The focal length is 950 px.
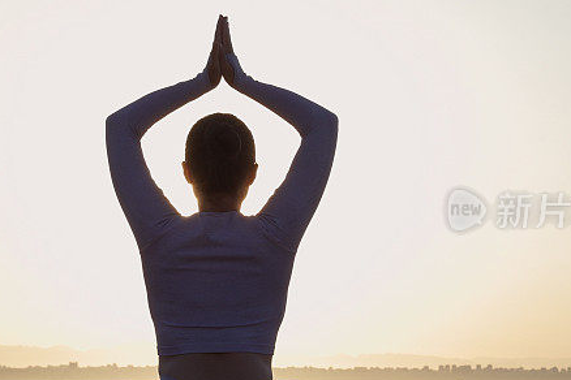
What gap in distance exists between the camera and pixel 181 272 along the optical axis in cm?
477

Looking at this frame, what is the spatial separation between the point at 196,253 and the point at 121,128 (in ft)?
2.60

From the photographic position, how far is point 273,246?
4757mm

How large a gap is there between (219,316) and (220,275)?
21 cm

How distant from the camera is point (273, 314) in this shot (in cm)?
484

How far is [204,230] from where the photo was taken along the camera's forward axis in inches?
185

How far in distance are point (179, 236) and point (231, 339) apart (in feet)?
1.91

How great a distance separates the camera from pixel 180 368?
4818 millimetres

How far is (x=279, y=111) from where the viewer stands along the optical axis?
508 centimetres

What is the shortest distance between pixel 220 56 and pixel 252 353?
5.30 ft

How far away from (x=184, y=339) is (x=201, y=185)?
2.59ft

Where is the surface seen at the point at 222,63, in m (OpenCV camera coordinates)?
(-0.35, -0.69, 5.19)

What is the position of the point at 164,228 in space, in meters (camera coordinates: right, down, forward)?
(-0.61, 0.19, 4.76)

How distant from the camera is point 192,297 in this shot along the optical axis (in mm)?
4765

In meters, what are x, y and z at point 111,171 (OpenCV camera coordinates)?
(-0.91, -0.10, 4.93)

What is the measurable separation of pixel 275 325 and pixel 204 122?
110cm

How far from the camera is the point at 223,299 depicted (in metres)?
4.75

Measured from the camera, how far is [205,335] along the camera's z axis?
477cm
